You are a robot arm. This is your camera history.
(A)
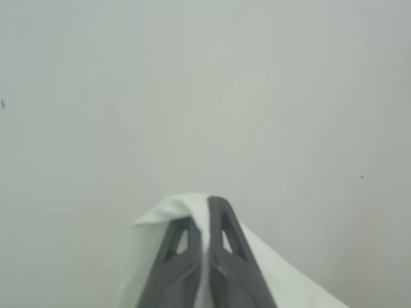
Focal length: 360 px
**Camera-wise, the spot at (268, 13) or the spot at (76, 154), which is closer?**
The spot at (76, 154)

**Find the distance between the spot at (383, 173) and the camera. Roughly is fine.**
~675 mm

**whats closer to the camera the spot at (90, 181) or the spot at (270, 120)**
The spot at (90, 181)

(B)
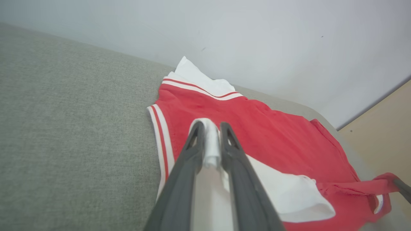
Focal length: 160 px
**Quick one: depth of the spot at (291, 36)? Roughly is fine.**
~518 mm

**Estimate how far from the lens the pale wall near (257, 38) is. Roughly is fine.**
~494 mm

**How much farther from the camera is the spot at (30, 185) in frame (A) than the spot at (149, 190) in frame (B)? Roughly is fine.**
258 mm

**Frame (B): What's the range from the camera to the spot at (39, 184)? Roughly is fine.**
~99 mm

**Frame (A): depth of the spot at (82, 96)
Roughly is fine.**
~390 mm

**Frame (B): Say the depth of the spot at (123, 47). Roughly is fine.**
~414 mm

